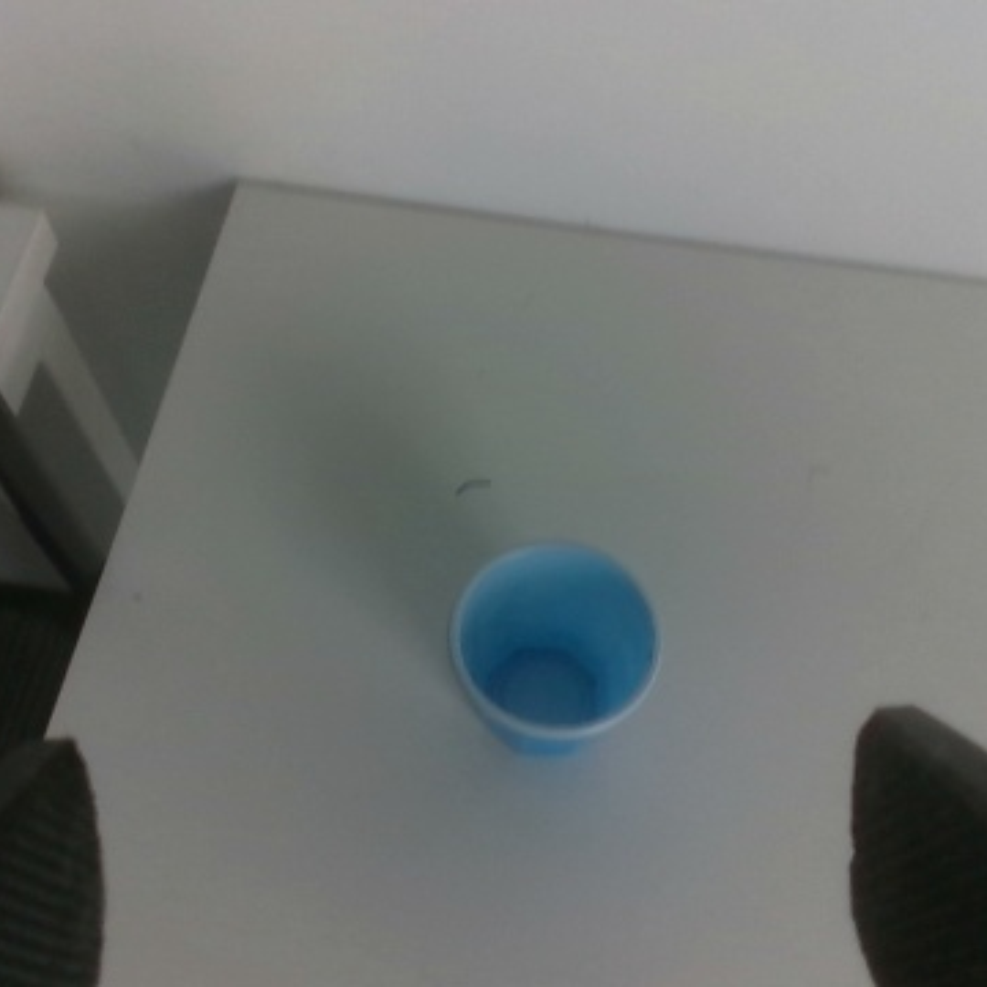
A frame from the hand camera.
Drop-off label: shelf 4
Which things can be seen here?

A blue cup, a pale grey surface, a light wall, two dark gripper fingers and part of a white object on the left.

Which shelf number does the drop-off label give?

The label gives shelf 4.

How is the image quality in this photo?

The image is soft and slightly blurry, with dim lighting.

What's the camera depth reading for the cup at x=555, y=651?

50.9 cm

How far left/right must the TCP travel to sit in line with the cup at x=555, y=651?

Right by 4.1 cm

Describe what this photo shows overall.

A blue cup stands open end up on a plain pale grey surface, with a light wall behind it. Two dark, ridged gripper fingers reach in from the lower left and lower right corners. Part of a white object is visible beyond the surface's left edge.

